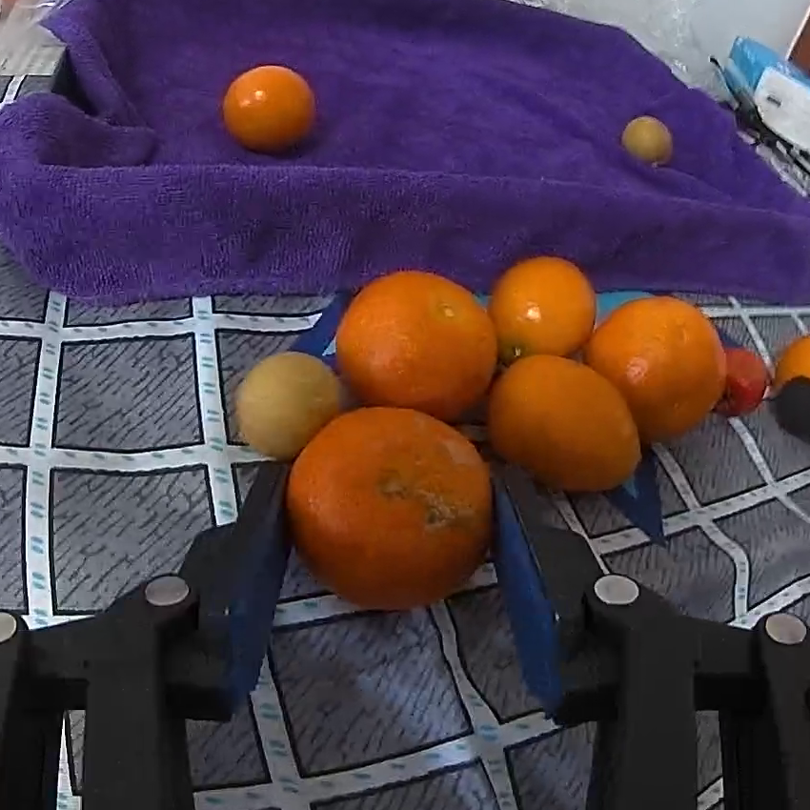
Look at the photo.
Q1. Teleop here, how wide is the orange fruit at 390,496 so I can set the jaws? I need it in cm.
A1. 3.8 cm.

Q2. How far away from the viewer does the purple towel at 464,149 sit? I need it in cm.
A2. 23.3 cm.

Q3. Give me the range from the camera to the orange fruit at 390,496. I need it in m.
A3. 0.100 m.

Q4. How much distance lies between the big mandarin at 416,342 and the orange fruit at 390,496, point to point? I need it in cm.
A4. 4.1 cm.

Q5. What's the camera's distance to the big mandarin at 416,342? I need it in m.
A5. 0.131 m.

